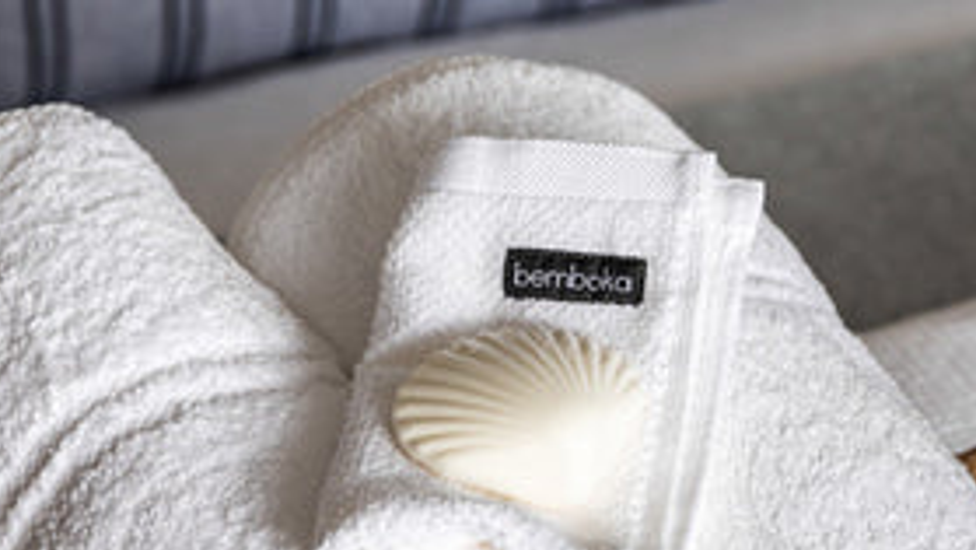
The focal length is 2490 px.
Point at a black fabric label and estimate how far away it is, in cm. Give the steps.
Pixel: (575, 278)
Edge pixels: (505, 271), (645, 282)
Size in pixels = sqrt((645 - 505)^2 + (282 - 271)^2) = 140 px
True size: about 4.1 cm
Distance from the camera = focal length * true size / size in pixels = 2490 * 4.1 / 140 = 72.9 cm
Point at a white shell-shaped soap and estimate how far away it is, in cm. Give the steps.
Pixel: (529, 425)
Edge pixels: (407, 380), (634, 464)
Size in pixels = sqrt((634 - 407)^2 + (464 - 380)^2) = 242 px
True size: about 6.6 cm
Distance from the camera = focal length * true size / size in pixels = 2490 * 6.6 / 242 = 67.9 cm
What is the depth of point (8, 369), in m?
0.741
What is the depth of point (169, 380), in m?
0.737
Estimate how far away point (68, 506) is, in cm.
72.1
